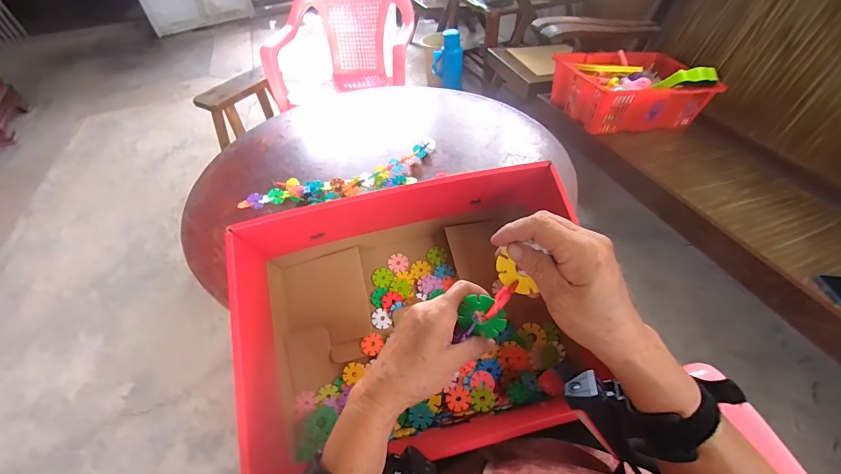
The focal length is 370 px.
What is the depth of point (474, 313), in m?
0.32
